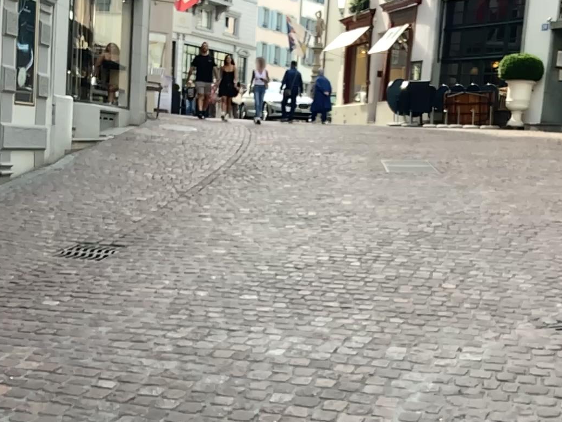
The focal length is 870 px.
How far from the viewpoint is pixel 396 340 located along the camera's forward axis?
4276mm

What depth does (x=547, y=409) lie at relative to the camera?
3366 mm

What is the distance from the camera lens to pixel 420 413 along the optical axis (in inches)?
131

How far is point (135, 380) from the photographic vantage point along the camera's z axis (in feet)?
12.4

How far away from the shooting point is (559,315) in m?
4.70

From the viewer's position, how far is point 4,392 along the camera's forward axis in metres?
3.70

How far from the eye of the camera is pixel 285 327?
4.53 meters
